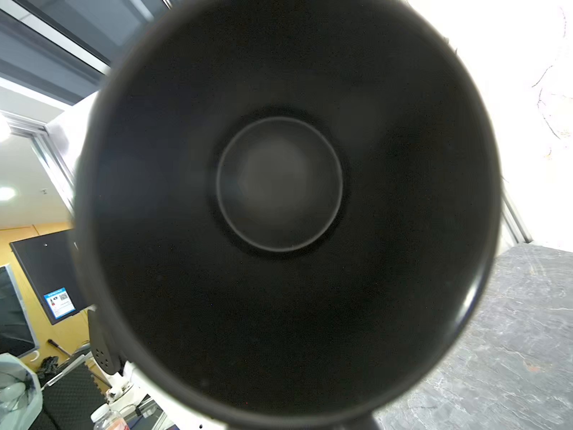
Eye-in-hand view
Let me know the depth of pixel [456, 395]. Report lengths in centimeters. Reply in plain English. Pixel [456, 395] sits 39.8 cm from the camera.
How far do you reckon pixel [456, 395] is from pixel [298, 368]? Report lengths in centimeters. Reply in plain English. The direct distance between pixel [456, 395] and pixel [298, 368] works out to 49.2 cm.
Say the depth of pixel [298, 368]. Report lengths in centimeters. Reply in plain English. Pixel [298, 368] is at a depth of 7.3 cm.
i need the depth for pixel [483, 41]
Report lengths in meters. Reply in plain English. The distance between the lens and pixel [483, 41] is 0.493 m.
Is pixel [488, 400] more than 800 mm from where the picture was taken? Nope
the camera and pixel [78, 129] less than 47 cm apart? Nope
